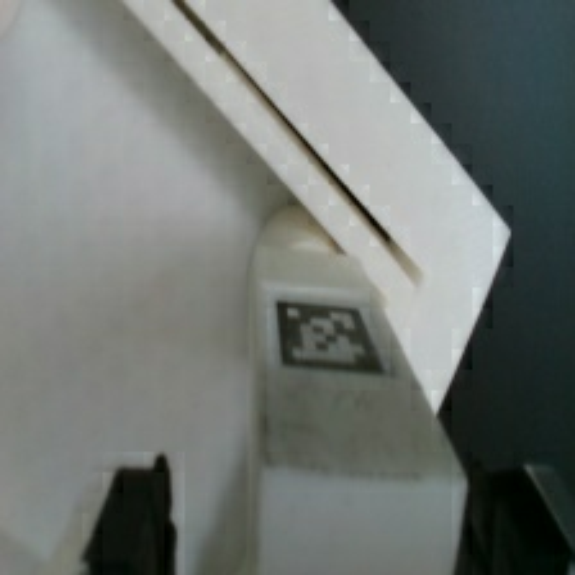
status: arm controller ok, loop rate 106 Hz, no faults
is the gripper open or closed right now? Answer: The gripper is open, with its dark fingers spread apart at the bottom left and right.
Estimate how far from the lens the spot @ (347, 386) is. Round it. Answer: 0.07 metres.
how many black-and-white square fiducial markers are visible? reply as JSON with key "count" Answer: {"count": 1}
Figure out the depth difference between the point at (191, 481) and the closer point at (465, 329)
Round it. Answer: 0.03 metres.
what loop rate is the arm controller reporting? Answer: The arm controller is reporting a loop rate of 106 Hz.
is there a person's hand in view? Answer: No, there's no hand in view.
